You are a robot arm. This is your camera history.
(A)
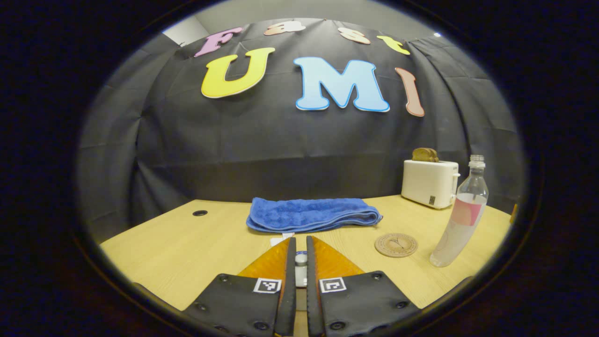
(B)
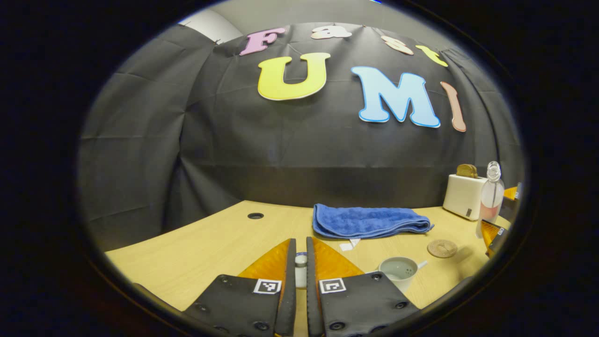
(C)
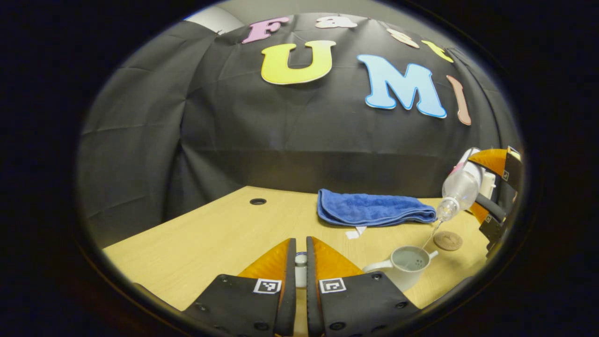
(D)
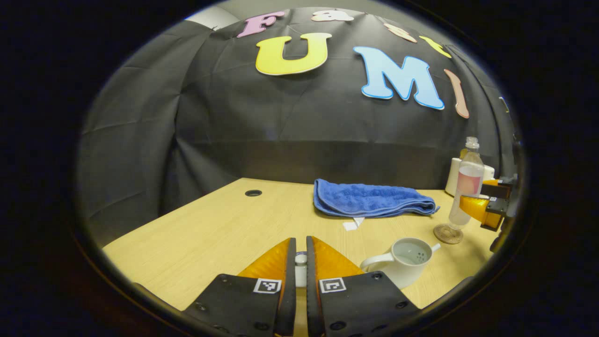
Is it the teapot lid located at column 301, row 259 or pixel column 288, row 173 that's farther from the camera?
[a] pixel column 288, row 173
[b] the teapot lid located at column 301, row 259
a
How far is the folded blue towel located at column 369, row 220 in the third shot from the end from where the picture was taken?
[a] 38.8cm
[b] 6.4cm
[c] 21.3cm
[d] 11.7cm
a
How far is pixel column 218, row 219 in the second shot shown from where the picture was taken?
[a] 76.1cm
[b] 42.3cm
b
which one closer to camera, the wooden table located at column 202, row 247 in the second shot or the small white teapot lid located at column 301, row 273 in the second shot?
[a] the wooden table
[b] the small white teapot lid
b
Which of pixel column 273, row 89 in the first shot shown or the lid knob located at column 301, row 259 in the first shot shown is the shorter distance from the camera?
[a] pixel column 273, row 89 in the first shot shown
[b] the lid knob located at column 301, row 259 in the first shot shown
b
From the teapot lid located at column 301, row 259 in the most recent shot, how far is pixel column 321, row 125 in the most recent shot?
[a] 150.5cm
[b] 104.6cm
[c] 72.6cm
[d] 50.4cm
d
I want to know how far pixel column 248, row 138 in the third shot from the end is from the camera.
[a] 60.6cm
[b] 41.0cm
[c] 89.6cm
a
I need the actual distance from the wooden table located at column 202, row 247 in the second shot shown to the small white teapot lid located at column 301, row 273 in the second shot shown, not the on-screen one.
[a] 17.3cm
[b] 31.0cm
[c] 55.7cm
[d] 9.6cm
b
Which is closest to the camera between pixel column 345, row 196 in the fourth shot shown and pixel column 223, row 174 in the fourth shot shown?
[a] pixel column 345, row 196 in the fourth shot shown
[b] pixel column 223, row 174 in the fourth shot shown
a
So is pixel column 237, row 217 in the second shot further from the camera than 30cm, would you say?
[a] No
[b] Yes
b
